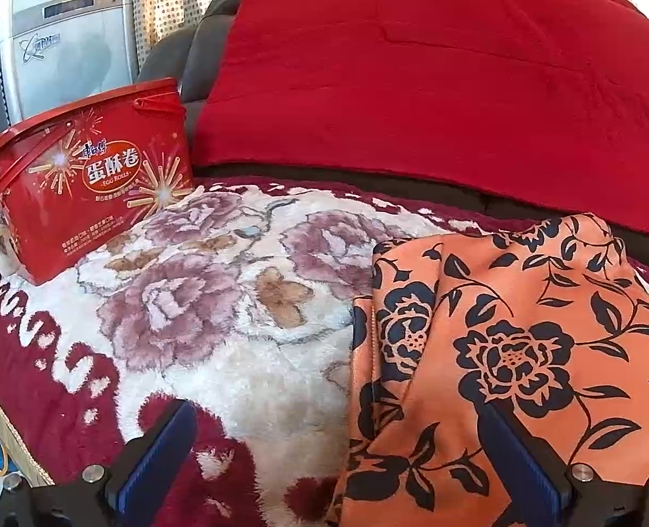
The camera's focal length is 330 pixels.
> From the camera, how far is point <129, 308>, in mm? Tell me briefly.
Roughly 238 millimeters from the viewpoint.
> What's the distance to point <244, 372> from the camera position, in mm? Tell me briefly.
Looks like 190 millimeters.
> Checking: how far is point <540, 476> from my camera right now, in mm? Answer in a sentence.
It's roughly 56 millimeters from the lens.
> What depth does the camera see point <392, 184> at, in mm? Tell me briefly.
Roughly 449 millimeters.
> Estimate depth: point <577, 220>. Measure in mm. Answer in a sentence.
Its depth is about 208 millimeters.
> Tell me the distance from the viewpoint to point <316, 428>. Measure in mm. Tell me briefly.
Around 167 millimeters.
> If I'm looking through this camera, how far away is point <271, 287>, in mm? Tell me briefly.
About 250 millimeters from the camera.
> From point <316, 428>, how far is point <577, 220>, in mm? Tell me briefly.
Roughly 246 millimeters.
